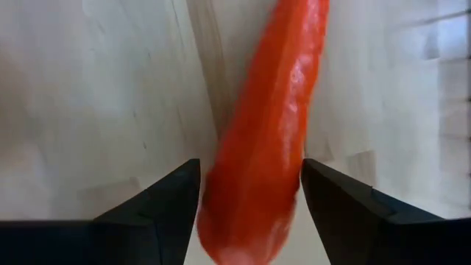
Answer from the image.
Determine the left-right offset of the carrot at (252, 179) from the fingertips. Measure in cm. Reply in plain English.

I'd say 0.3 centimetres to the left.

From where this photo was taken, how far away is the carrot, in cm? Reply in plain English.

The depth is 9.6 centimetres.

